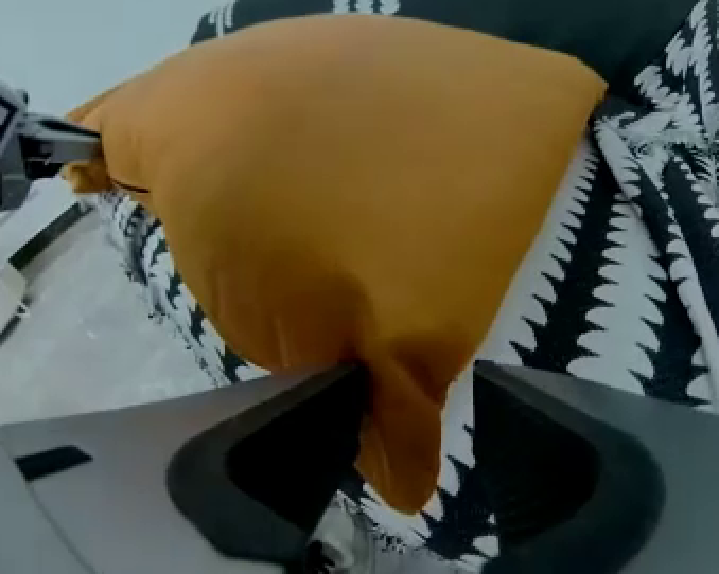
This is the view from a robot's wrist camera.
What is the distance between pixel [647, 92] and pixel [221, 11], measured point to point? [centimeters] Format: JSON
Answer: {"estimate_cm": 115.2}
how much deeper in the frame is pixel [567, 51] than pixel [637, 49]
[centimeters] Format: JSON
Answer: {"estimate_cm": 6.2}
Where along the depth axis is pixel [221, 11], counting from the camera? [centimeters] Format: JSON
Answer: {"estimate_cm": 75.3}
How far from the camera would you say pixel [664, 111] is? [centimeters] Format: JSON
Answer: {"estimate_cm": 23.7}
